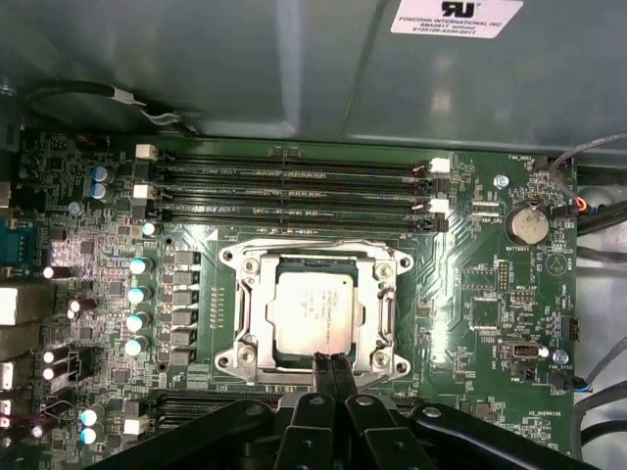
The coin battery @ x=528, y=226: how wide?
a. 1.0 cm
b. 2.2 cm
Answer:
b
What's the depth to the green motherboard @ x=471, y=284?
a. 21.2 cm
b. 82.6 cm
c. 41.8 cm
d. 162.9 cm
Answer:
a
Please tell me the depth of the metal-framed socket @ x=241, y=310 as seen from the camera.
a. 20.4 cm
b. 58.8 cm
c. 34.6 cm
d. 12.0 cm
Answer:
a
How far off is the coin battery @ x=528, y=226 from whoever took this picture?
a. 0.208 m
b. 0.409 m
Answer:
a
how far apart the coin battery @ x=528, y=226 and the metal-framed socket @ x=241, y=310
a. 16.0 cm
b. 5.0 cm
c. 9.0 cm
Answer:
a
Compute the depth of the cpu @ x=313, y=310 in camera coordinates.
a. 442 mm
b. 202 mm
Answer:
b
